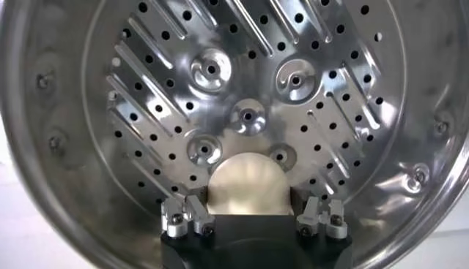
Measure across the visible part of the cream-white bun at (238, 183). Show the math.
Real size ≈ 7.7 cm
Opposite edges: (209, 183), (288, 183)
Size in pixels = 288 − 209 = 79 px
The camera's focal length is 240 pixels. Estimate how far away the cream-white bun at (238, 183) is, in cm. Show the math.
Depth = focal length × real size / size in pixels = 240 × 7.7 / 79 = 23.4 cm
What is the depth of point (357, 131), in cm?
22.4
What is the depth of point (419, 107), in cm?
19.6
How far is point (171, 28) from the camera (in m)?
0.188
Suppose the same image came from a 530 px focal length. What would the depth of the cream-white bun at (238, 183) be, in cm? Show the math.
Depth = focal length × real size / size in pixels = 530 × 7.7 / 79 = 51.7 cm
